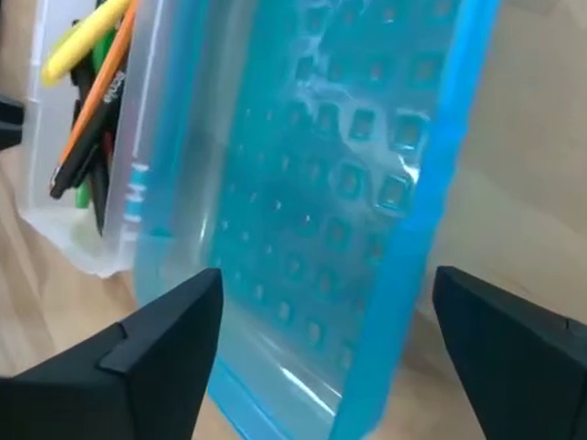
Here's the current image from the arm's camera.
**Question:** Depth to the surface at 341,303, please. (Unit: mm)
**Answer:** 147

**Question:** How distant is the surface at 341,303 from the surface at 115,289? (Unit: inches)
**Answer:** 6.8

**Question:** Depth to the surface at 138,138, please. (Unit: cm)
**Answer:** 17.2

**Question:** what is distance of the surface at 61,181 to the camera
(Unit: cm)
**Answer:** 22.1

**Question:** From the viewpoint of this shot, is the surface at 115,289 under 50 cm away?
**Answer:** Yep.

